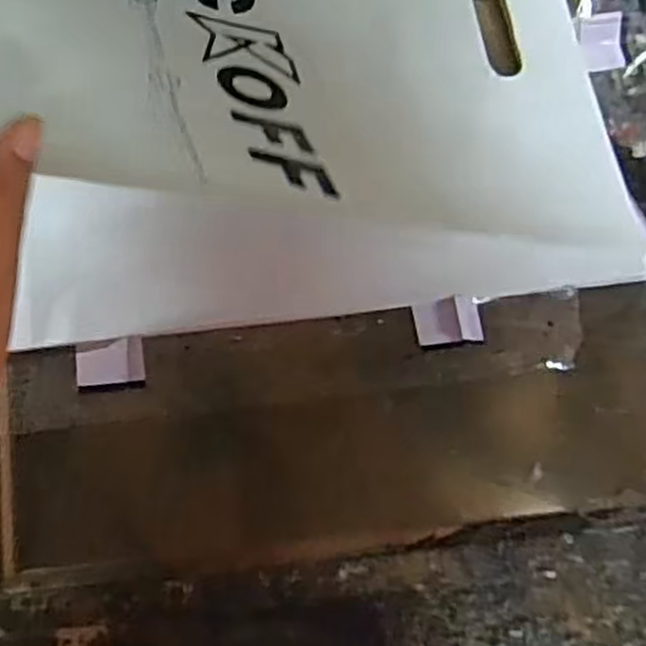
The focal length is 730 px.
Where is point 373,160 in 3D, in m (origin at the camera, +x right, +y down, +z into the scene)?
(0.033, -0.105, 0.483)

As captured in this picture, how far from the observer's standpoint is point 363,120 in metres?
0.481

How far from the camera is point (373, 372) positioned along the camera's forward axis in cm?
49.3

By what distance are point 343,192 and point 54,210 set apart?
18.3 cm

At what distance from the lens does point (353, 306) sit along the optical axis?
487 mm

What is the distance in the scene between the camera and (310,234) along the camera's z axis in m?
0.466

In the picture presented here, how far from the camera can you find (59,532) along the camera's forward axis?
2.227 ft

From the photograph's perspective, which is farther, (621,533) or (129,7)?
(621,533)

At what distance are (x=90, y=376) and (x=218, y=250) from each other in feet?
0.372

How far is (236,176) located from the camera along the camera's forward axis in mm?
443

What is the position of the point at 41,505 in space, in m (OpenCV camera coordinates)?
(-0.255, 0.165, 0.677)

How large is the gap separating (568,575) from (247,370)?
0.209 metres

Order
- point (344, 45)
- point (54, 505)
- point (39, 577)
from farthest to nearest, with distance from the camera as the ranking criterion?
point (54, 505)
point (344, 45)
point (39, 577)

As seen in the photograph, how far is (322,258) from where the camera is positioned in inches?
18.58

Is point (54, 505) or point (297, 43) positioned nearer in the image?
point (297, 43)

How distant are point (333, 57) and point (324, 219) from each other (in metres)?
0.115

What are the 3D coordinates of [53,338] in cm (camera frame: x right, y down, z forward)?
(-16.8, 1.2, 44.9)

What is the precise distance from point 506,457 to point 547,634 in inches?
3.57

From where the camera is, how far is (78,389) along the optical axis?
0.458m

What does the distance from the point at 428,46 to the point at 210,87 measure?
6.58 inches

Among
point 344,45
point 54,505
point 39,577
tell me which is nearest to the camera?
point 39,577

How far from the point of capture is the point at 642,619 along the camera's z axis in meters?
0.500

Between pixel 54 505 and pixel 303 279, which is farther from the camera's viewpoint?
pixel 54 505
